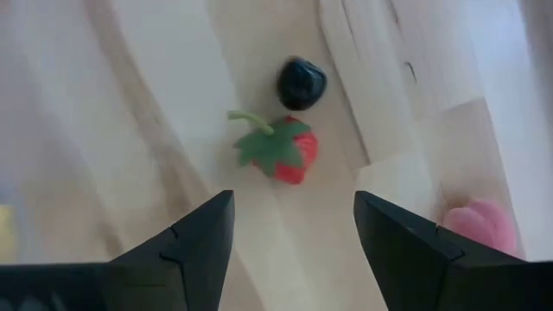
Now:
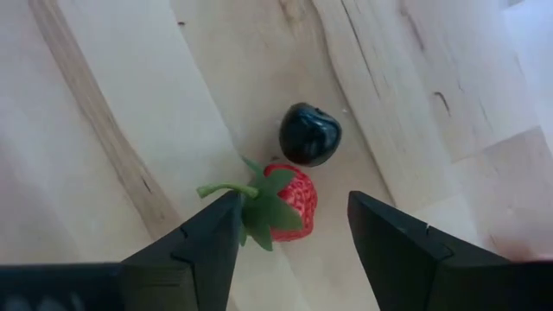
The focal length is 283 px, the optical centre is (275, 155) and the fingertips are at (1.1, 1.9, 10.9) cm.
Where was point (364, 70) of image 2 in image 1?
[348, 33]
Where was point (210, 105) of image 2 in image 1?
[218, 56]
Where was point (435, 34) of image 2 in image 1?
[409, 12]
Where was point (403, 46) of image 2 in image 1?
[382, 19]
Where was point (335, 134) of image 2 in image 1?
[322, 83]
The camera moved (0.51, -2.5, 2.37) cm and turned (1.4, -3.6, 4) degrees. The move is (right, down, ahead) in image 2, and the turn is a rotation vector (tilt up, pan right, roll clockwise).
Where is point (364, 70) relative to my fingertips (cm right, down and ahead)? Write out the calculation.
Same point in image 1: (348, 33)
Lens distortion: small
With the camera's turn undone = (348, 33) rotated by (-1.4, 3.6, -4) degrees = (358, 34)
Shift in y = 34 - 70 = -36 px
Pixels from centre = 34 - 155 = -121 px
Depth = (focal length · move down - pixels from centre · move ahead) / shift = (283 · (-2.5) - (-121) · 2.37) / (-36) = (-707.5 - (-286.77)) / (-36) = -420.73 / (-36) = 11.7 cm
Right of the camera = (x - centre x) · depth / focal length = (364 - 275) · 11.7 / 283 = 3.7 cm
Down from the camera = (y - centre y) · depth / focal length = (70 - 155) · 11.7 / 283 = -3.5 cm
From the fingertips = (right, down, depth) - fingertips = (3.7, -3.5, 11.7) - (1.1, 1.9, 10.9) = (2.6, -5.4, 0.8) cm
Between the fingers? no
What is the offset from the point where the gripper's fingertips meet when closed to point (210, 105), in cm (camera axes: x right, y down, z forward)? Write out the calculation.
Same point in image 1: (218, 56)
Lens distortion: small
With the camera's turn undone = (218, 56) rotated by (-1.4, 3.6, -4) degrees = (230, 68)
Shift in y = 68 - 105 = -37 px
Pixels from centre = 68 - 155 = -87 px
Depth = (focal length · move down - pixels from centre · move ahead) / shift = (283 · (-2.5) - (-87) · 2.37) / (-37) = (-707.5 - (-206.19)) / (-37) = -501.31 / (-37) = 13.5 cm
Right of the camera = (x - centre x) · depth / focal length = (210 - 275) · 13.5 / 283 = -3.1 cm
Down from the camera = (y - centre y) · depth / focal length = (105 - 155) · 13.5 / 283 = -2.4 cm
From the fingertips = (right, down, depth) - fingertips = (-3.1, -2.4, 13.5) - (1.1, 1.9, 10.9) = (-4.2, -4.3, 2.6) cm
Between the fingers? no
